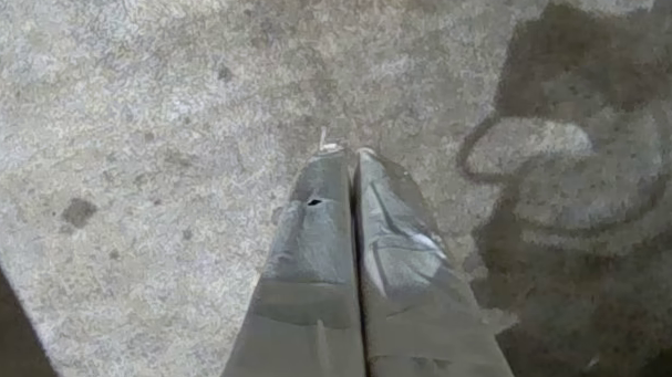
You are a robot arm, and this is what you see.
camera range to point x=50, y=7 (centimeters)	43
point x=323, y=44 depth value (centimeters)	45
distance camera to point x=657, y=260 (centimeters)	50
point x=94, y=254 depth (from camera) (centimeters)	48
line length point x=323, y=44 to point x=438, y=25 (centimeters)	7
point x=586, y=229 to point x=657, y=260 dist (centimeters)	5
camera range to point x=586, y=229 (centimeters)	49
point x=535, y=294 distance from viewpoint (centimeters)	50
